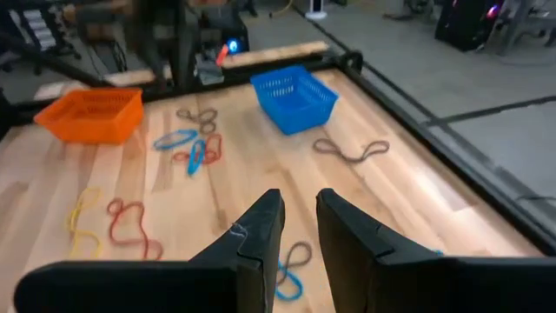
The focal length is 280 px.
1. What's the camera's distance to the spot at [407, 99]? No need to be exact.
~2121 millimetres
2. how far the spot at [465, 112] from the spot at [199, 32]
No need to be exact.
~2168 millimetres
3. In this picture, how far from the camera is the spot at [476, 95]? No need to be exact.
~2168 millimetres
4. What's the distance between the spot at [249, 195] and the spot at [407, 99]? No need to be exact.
~2053 millimetres
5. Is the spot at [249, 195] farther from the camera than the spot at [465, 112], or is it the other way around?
The spot at [465, 112]
